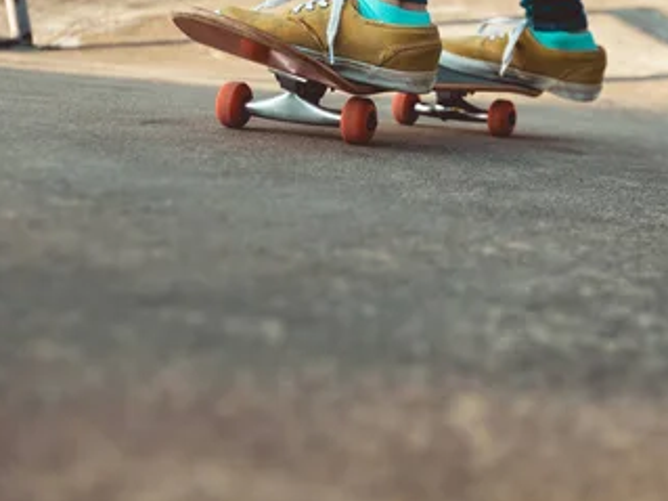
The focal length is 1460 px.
What's the distance to the skateboard from the camera position?
Answer: 1.76 m
What's the distance to the skateboard truck at pixel (298, 107) from the camera position?
Answer: 1.84 m
What's the distance to the white shoelace at pixel (317, 3) from the camera position?
Answer: 1.77 m
What's the distance to the teal sock at pixel (390, 11) from the camera position?
Answer: 1.73 m
